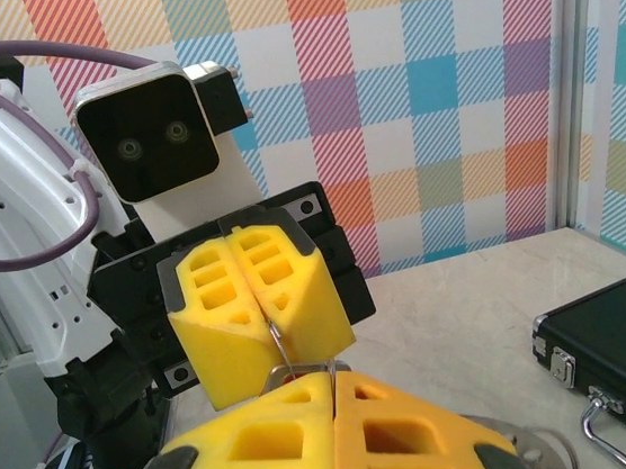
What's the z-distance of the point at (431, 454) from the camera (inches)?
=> Around 2.5 in.
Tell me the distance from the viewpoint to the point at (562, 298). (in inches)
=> Roughly 24.3 in.
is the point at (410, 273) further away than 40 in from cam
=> nope
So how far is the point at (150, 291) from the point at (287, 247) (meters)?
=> Straight line: 0.067 m.
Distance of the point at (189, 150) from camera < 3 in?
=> nope
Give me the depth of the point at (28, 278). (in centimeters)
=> Maybe 39.1 cm.
